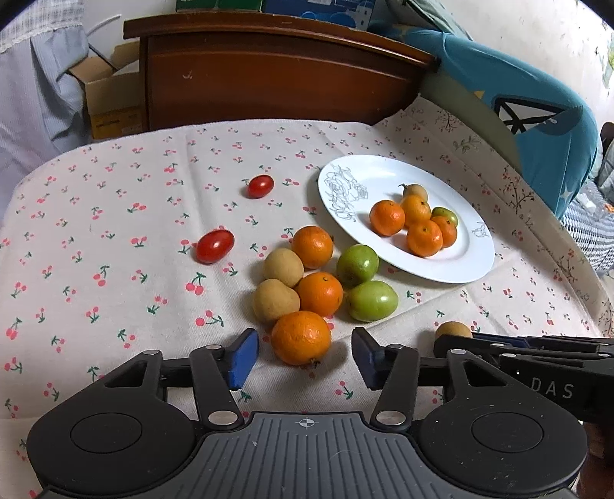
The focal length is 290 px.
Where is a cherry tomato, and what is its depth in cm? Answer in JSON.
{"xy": [216, 243], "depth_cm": 19.5}
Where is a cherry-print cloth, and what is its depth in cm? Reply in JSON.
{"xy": [103, 281], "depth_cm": 16.8}
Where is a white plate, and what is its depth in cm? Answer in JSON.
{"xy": [352, 182], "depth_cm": 30.3}
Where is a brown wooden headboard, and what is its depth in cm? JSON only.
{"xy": [207, 66], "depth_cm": 31.2}
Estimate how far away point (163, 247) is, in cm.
19.9
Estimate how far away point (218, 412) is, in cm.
6.2
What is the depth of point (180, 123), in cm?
36.8
